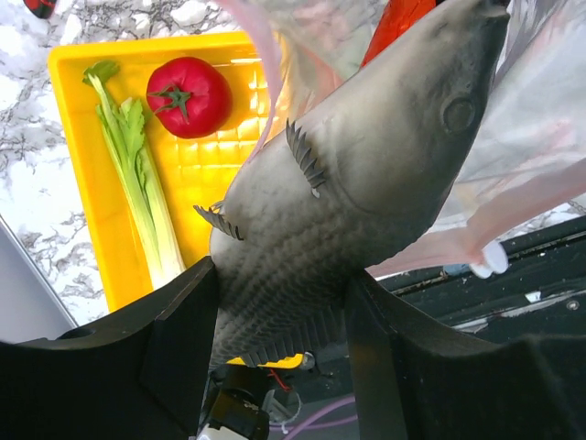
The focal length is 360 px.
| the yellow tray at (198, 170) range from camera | 43.5 cm |
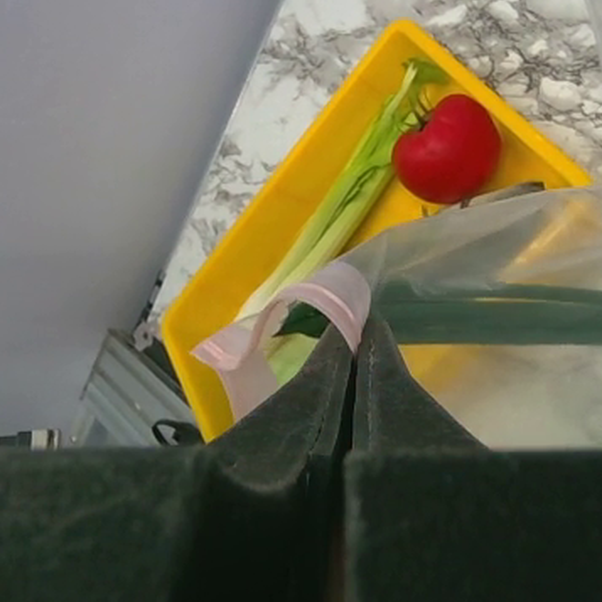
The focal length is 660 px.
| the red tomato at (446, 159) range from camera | 47.2 cm |
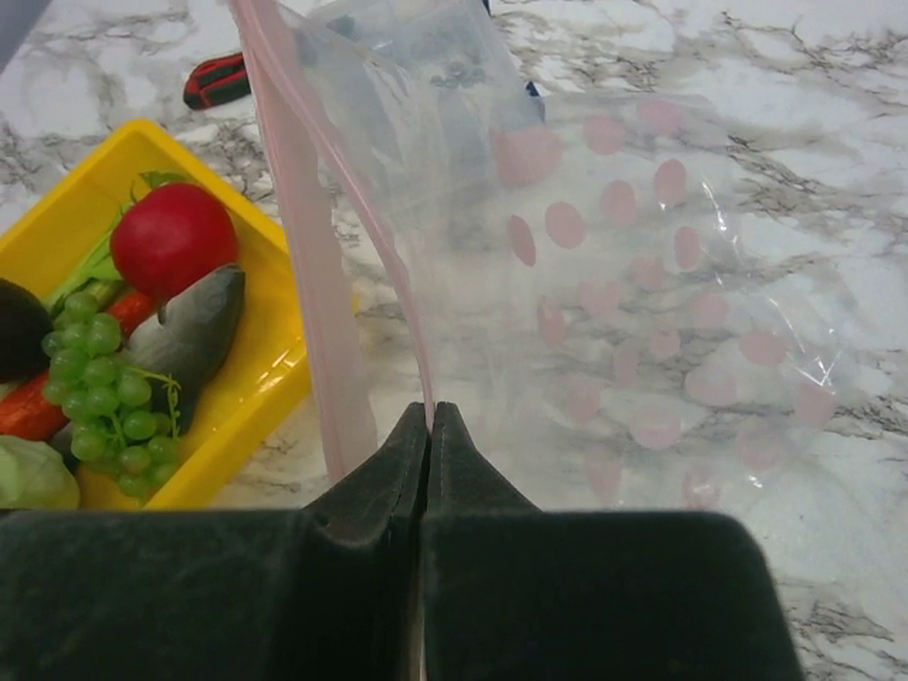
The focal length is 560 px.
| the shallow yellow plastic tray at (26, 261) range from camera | 40.4 cm |
